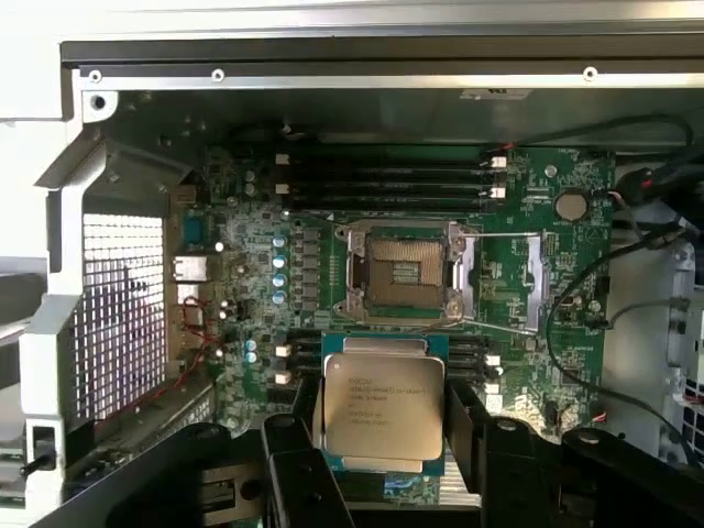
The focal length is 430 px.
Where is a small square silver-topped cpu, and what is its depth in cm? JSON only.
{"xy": [382, 400], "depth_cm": 14.3}
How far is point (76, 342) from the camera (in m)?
0.195
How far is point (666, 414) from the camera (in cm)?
32.4
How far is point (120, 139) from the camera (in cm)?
20.0
